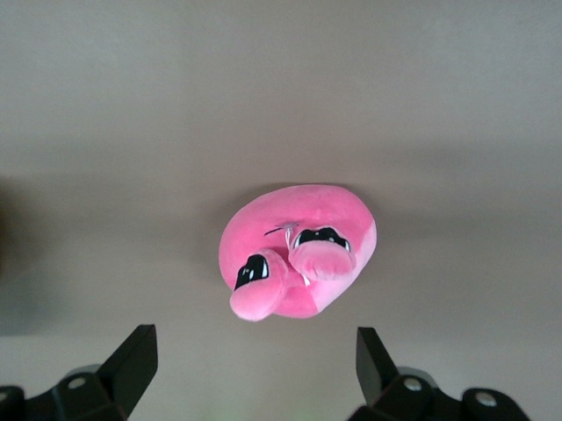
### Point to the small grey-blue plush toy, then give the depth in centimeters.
no small grey-blue plush toy visible

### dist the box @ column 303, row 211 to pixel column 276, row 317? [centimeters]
not in this picture

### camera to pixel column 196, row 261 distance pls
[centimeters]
~48.8 cm

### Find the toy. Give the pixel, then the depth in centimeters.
column 299, row 249, 28.1 cm

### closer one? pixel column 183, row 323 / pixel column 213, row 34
pixel column 213, row 34

